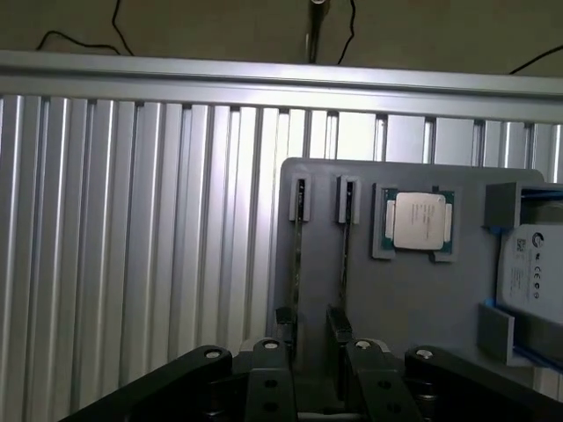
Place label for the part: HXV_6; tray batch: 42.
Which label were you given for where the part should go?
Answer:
The part should go to the place labelled HXV_6.
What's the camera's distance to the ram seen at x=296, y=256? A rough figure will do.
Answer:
26 cm.
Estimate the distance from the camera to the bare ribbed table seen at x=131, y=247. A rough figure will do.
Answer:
29 cm.
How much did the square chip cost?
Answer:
Can't tell from the photo.
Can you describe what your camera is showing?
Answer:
A black gripper reaches over a gray fixture holding a square processor chip, upright thin sticks and a boxy white-and-gray part, all on a ribbed metal table.
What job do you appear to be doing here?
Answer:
Handling computer parts on a fixture.
